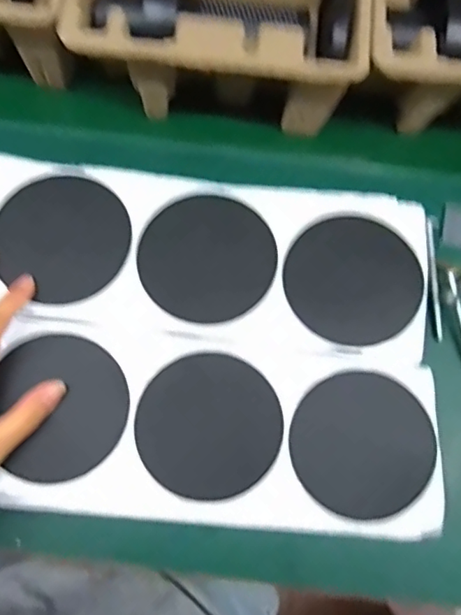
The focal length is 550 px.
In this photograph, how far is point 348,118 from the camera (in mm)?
504

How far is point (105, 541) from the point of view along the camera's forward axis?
407 mm

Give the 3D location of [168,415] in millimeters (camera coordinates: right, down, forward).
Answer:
(-41, 71, 361)

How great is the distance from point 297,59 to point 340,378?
230 mm

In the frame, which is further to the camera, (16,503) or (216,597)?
(216,597)

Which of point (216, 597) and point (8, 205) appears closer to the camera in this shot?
point (8, 205)

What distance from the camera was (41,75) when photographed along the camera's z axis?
18.74 inches

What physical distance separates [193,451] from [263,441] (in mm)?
46

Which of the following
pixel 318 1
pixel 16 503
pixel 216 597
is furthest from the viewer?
pixel 216 597

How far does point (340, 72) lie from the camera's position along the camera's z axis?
15.77 inches

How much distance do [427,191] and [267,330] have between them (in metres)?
0.224

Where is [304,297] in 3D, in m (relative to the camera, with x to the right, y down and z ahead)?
(0.050, -0.007, 0.378)

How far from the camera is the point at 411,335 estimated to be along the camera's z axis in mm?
378

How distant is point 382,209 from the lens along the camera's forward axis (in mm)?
404

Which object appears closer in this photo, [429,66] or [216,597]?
[429,66]

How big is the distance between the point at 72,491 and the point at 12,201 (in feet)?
0.699

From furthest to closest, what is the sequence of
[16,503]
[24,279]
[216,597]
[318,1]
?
[216,597], [318,1], [16,503], [24,279]

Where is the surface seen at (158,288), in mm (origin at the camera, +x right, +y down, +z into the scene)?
(-48, -13, 365)

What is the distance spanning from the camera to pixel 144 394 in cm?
36.0

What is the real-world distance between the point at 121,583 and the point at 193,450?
16.7 cm

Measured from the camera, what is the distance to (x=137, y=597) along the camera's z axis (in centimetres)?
44.2

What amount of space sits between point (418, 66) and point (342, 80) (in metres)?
0.055

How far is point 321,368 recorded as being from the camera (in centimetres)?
37.1
